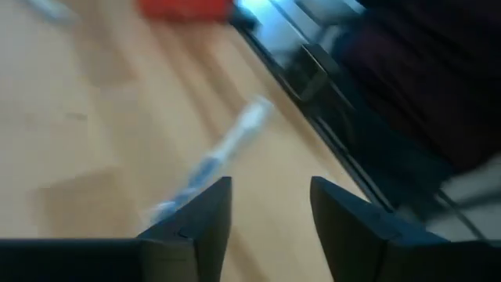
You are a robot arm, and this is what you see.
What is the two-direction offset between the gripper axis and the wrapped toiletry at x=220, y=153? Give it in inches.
1.5 in to the left, then 1.0 in down
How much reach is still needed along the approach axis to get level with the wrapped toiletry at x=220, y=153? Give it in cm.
roughly 10.0 cm
